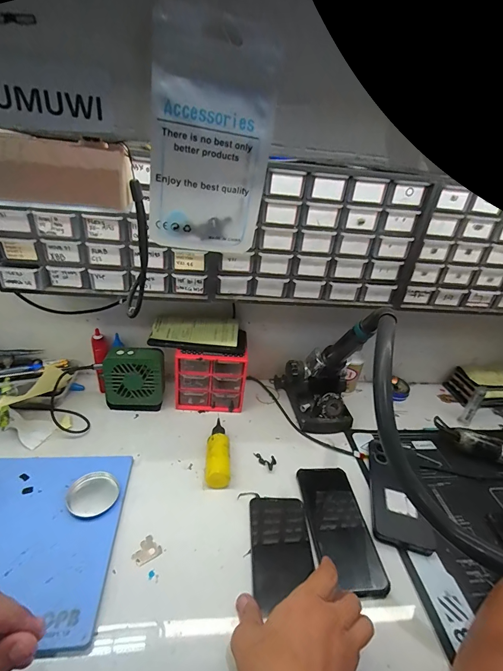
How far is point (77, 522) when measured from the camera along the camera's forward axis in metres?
0.416

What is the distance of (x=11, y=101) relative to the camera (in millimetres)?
210

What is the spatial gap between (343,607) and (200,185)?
15.73 inches

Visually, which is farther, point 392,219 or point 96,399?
point 96,399

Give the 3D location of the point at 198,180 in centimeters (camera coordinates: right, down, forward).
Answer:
(-3.8, -11.0, 23.2)

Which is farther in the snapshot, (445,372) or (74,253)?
(445,372)

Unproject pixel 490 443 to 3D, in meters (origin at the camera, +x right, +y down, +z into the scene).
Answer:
(0.406, 0.184, 0.579)

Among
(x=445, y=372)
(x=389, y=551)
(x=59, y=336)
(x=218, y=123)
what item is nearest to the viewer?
(x=218, y=123)

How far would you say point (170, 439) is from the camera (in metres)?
0.558

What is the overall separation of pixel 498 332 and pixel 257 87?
75.0 centimetres

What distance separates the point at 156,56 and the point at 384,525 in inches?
21.86

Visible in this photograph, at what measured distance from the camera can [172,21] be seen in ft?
0.627

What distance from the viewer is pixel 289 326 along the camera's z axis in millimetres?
685

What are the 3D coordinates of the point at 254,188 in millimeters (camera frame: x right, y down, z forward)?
(2, -110, 244)

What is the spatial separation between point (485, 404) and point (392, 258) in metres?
0.445

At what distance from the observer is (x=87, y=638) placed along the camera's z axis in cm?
32.5

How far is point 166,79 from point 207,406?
51.0 cm

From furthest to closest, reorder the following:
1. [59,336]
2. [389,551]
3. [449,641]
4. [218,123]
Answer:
[59,336]
[389,551]
[449,641]
[218,123]

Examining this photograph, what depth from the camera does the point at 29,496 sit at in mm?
438

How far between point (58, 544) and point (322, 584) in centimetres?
30.3

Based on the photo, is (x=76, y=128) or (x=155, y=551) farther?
(x=155, y=551)

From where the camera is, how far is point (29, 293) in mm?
445

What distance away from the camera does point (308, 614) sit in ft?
0.987
